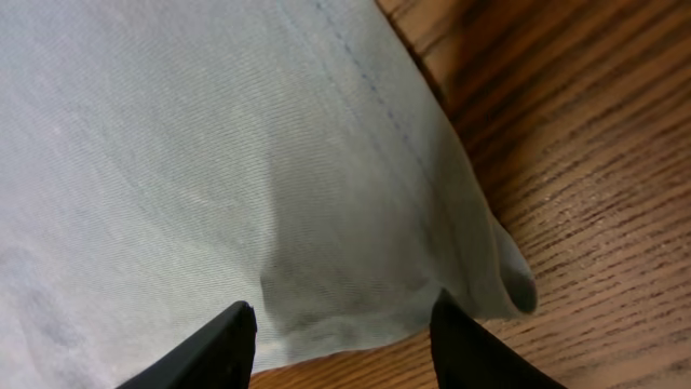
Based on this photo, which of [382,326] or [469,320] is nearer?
[469,320]

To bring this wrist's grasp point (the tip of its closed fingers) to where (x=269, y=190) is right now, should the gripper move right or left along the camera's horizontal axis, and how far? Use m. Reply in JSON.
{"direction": "left", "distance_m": 0.019}

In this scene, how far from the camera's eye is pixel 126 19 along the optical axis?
0.08 m

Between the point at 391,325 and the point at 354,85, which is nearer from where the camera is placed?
the point at 354,85

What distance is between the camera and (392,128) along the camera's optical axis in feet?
0.25

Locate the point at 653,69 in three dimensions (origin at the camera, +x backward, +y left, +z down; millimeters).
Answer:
(-61, -55, -22)

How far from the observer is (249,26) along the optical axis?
0.07 meters

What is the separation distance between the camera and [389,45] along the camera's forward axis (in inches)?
2.74

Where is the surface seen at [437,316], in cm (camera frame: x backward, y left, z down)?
(-9.1, -2.5, 3.2)

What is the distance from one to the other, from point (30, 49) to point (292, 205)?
0.258 feet

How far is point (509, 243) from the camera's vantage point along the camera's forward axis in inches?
3.21

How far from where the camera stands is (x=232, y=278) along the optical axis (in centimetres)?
10.9

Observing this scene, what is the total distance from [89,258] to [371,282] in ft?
0.33

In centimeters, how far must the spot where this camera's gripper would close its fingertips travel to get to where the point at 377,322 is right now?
1.4

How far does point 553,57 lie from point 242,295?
0.10 metres

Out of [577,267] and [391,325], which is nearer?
[577,267]

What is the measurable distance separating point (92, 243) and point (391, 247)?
102 millimetres

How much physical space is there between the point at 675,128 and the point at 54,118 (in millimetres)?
147

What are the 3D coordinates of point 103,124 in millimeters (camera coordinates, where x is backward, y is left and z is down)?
(-95, 65, -19)

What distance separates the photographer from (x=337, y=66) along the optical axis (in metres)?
0.07

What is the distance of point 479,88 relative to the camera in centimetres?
6.9

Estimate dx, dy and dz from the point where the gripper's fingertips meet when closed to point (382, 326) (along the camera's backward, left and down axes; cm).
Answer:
(-0.8, -1.2, 0.5)

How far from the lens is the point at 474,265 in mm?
86

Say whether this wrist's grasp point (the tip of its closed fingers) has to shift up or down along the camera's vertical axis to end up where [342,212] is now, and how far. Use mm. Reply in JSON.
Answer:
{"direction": "up", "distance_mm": 30}

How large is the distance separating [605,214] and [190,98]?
9.8cm
